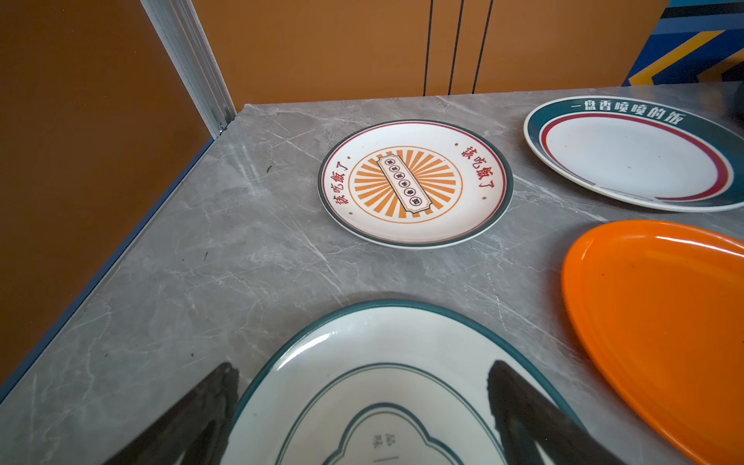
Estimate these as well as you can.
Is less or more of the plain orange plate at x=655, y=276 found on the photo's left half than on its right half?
less

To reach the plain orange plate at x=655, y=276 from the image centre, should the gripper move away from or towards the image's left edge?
away from

